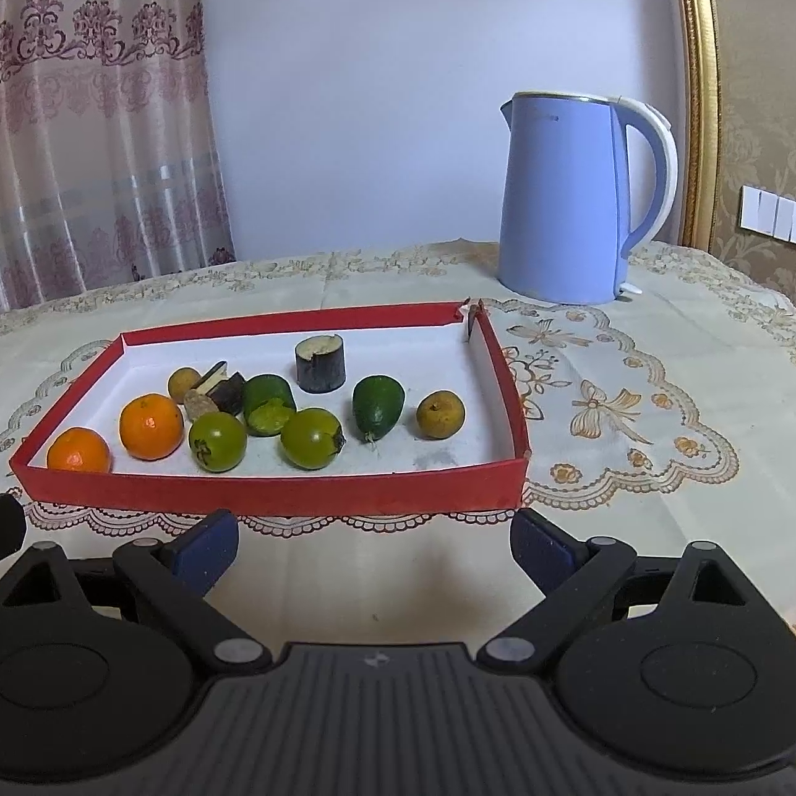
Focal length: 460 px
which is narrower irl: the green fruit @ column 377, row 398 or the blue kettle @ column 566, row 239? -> the green fruit
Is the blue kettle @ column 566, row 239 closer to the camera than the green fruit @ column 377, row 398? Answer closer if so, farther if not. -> farther
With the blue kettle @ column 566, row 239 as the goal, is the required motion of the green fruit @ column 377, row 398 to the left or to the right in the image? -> right
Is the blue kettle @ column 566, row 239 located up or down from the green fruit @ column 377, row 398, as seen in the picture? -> up
